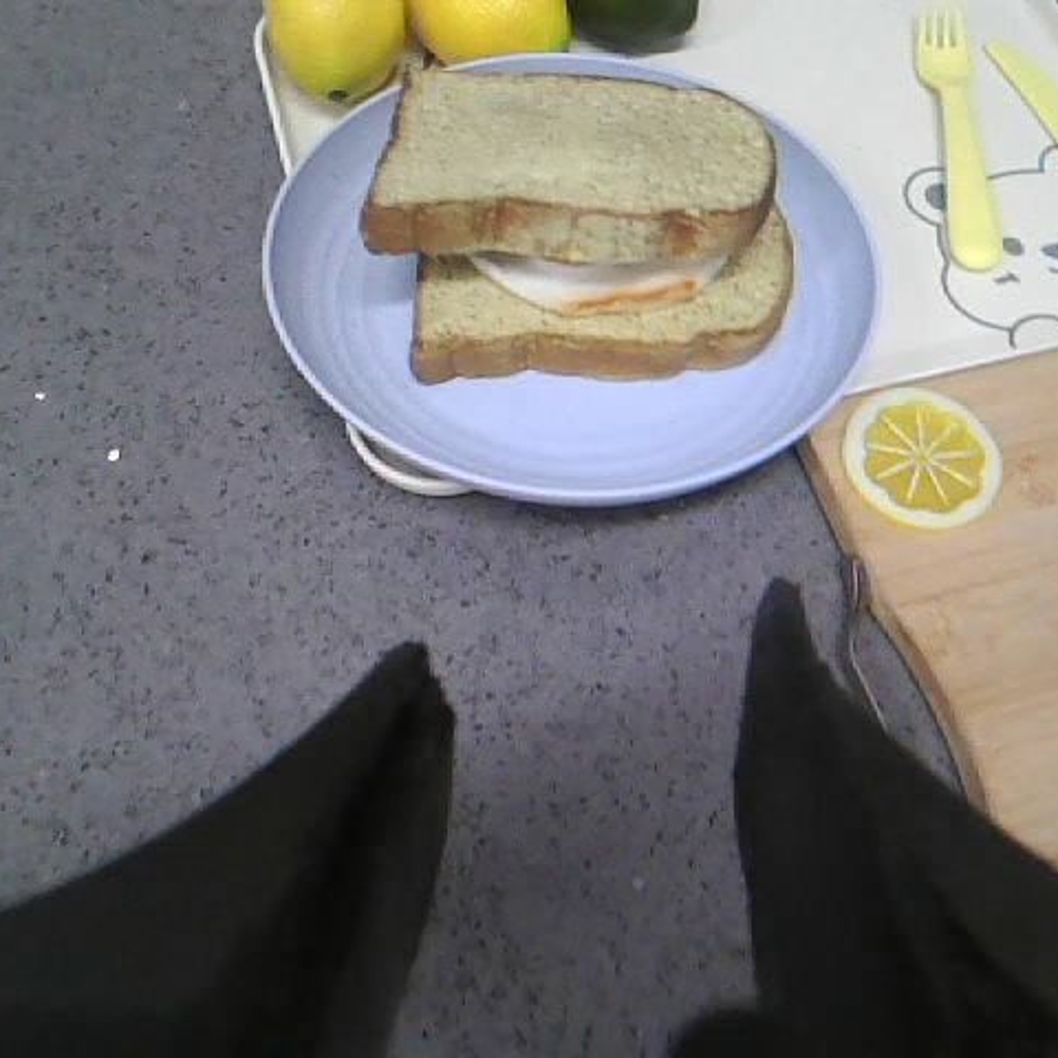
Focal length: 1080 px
When resizing the outline of the sandwich to match the lemon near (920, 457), would a scale factor below 1 be an error?
no

If I drag the lemon straight away from the sandwich, which way does it move in the image, left or right?
right

Zoomed in at the bottom of this image and scrolling up, which of the lemon or the sandwich comes into view first?
the lemon

Is a leftward move in the image the correct choice for getting from the lemon to the sandwich?
yes

Is it a mistake to try to cover the sandwich with a cloth cut exactly to the outline of the lemon?
yes

